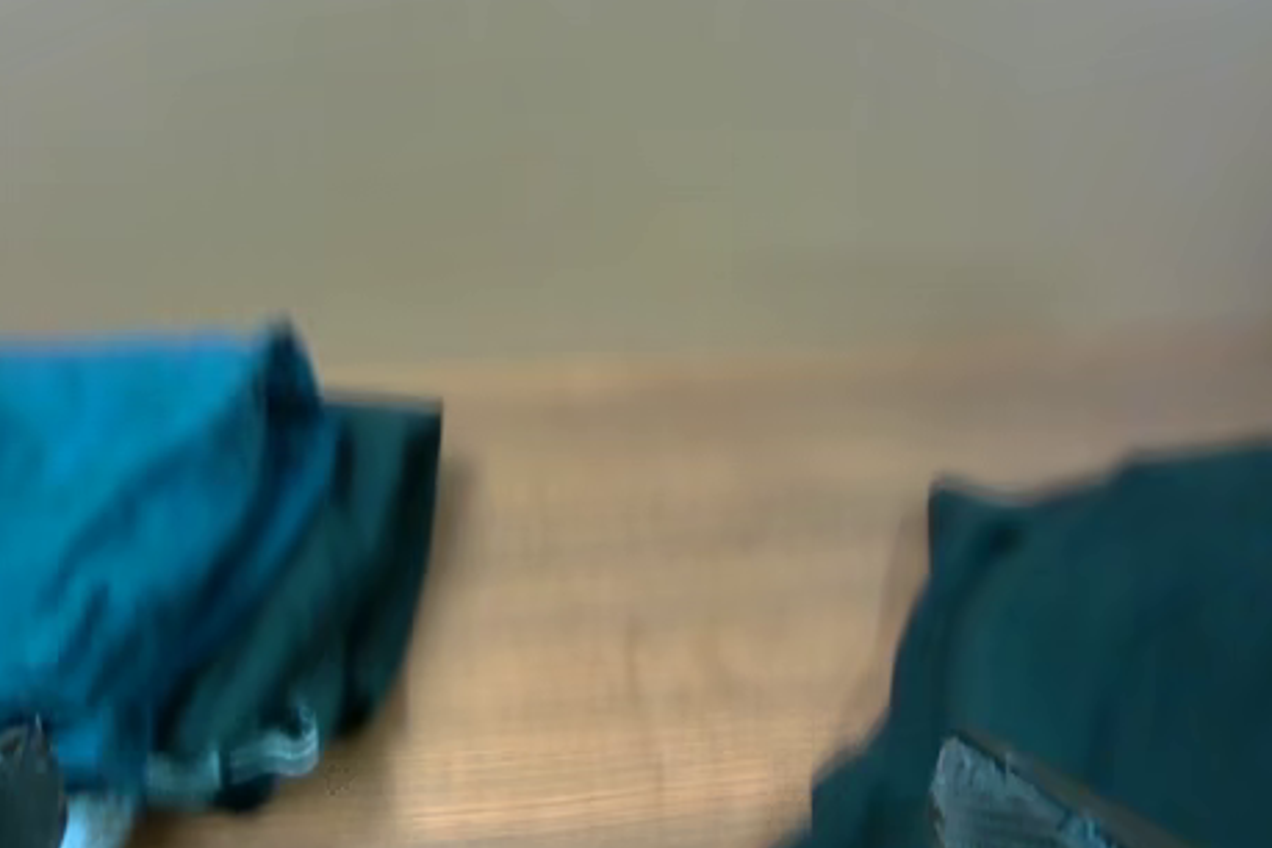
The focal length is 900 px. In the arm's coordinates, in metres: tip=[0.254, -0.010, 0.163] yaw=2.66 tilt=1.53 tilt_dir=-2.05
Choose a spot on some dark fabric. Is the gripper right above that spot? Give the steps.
Dark fabric: pixel (308, 663)
Spot straight below the gripper: below the image
Offset right in the image ≈ -0.069 m
Offset up in the image ≈ 0.164 m
Image right, in the arm's axes = (cos(yaw), sin(yaw)) = (cos(2.66), sin(2.66)) = (-0.886, 0.463)
Image up, in the arm's axes = (-sin(yaw), cos(yaw)) = (-0.463, -0.886)
Move = offset right × image right + offset up × image up = -0.069 × (-0.886, 0.463) + 0.164 × (-0.463, -0.886) = (-0.015, -0.177) m
Goal = tip + move = (0.254, -0.010) + (-0.015, -0.177) = (0.239, -0.187) m
Distance to move = √((-0.015)² + (-0.177)²) = 0.178 m
Lined up (within 0.02 m)? 0.178 ≥ 0.02, so no
